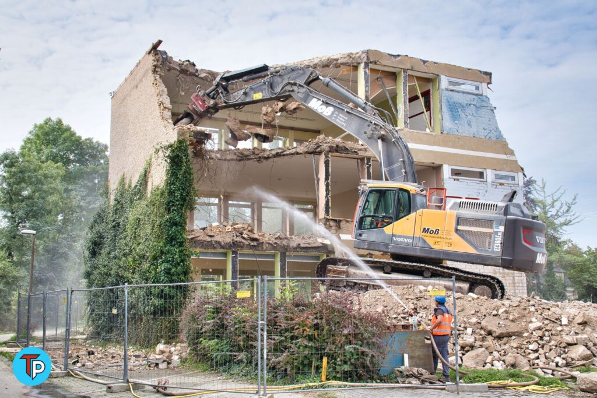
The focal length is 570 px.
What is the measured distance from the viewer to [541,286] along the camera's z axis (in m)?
39.8

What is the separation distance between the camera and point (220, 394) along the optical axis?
8.83 m

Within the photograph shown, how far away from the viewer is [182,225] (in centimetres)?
1798

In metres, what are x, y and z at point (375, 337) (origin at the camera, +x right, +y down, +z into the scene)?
(1.33, 2.39, 9.88)

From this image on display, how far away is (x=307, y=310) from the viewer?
32.6ft

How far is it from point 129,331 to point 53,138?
154ft

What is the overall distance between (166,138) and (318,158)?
21.2ft

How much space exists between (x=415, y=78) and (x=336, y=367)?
17202 millimetres

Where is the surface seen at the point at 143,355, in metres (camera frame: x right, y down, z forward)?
(-3.20, 3.23, 11.83)

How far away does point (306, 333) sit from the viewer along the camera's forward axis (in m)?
9.55

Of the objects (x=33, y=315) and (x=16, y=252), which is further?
(x=16, y=252)

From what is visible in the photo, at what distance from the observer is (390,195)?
15891 millimetres

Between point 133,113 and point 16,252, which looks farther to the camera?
point 16,252

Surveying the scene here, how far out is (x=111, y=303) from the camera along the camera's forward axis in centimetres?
1155

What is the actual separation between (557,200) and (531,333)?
39.8 metres

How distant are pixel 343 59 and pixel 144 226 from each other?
34.2ft

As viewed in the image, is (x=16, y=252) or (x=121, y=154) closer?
(x=121, y=154)

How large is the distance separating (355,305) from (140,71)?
55.5 feet

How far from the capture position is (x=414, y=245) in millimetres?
15477

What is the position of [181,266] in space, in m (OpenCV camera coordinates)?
(-3.63, 2.07, 17.64)

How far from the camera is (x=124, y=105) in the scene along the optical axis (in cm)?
2570

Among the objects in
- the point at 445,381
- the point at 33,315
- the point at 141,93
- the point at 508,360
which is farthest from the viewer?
the point at 141,93

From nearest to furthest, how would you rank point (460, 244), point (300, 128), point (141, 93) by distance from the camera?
point (460, 244)
point (141, 93)
point (300, 128)
